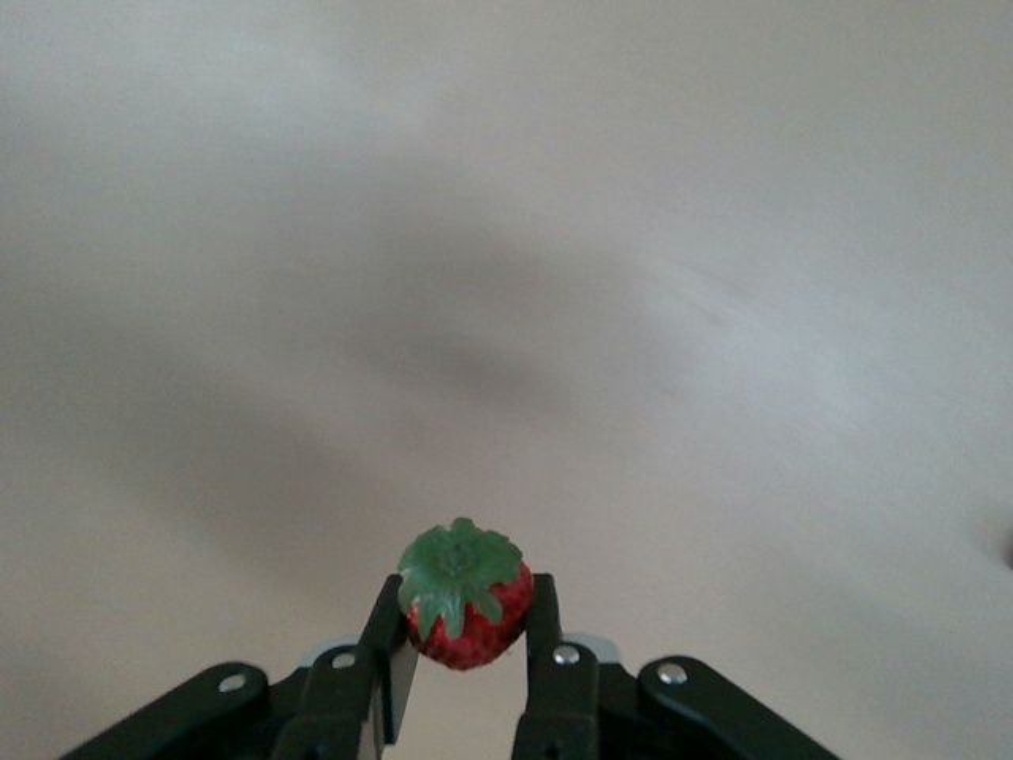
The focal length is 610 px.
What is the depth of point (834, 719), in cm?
37.0
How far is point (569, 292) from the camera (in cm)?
35.8
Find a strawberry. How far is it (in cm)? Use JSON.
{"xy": [462, 592], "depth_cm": 13.6}
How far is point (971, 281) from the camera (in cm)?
32.3
